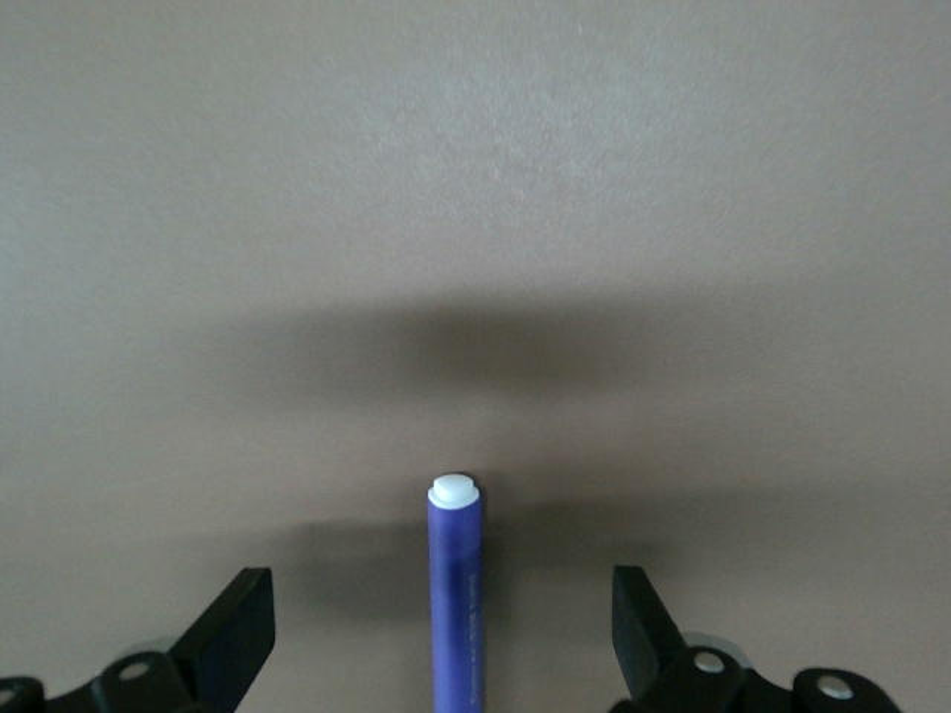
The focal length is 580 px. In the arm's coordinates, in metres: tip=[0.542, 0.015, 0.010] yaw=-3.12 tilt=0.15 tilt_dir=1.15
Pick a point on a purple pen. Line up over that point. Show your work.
Purple pen: pixel (453, 504)
Going straight down, the gripper lands at: (445, 572)
Offset right in the picture ≈ 0.002 m
Offset up in the picture ≈ 0.021 m
Picture right, in the arm's axes = (cos(yaw), sin(yaw)) = (cos(-3.12), sin(-3.12)) = (-1.000, -0.022)
Picture up, in the arm's axes = (-sin(yaw), cos(yaw)) = (0.022, -1.000)
Move = offset right × picture right + offset up × picture up = 0.002 × (-1.000, -0.022) + 0.021 × (0.022, -1.000) = (-0.002, -0.021) m
New position = tip + move = (0.542, 0.015) + (-0.002, -0.021) = (0.540, -0.006) m
Distance to move = √((-0.002)² + (-0.021)²) = 0.021 m
Lined up before the move (within 0.02 m)? 0.021 ≥ 0.02, so no
